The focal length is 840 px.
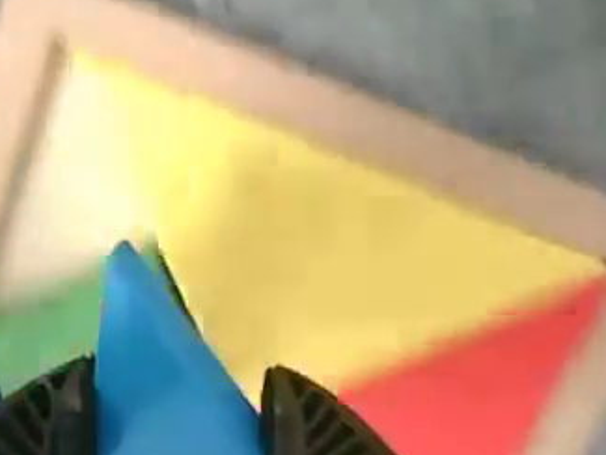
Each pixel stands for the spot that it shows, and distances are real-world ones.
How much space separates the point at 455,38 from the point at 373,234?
0.113ft

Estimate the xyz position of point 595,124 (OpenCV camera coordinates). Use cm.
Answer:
(4.8, -1.7, 15.2)

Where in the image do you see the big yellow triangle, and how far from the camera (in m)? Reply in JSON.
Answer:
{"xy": [319, 237], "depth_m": 0.144}

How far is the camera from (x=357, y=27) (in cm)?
14.3

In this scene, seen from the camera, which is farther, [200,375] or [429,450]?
[429,450]

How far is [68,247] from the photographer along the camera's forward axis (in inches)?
5.70

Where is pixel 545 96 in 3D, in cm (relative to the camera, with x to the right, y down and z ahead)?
(4.0, -2.2, 14.9)

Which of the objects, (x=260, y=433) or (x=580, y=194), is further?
(x=580, y=194)

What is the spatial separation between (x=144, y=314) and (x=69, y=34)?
0.155ft

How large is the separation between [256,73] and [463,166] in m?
0.04

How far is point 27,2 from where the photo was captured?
5.08 inches

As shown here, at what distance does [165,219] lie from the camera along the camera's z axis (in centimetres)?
14.2

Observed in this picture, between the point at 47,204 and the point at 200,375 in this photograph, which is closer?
the point at 200,375

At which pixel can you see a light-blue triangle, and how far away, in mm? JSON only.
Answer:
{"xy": [151, 386], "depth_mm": 117}

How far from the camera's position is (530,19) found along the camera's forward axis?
5.72 inches

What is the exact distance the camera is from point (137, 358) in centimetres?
11.7

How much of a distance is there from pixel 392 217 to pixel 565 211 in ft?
0.09

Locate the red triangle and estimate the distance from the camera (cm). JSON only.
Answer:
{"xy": [468, 386], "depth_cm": 15.3}

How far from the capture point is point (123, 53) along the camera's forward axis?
133 mm

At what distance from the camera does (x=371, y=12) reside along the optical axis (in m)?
0.14
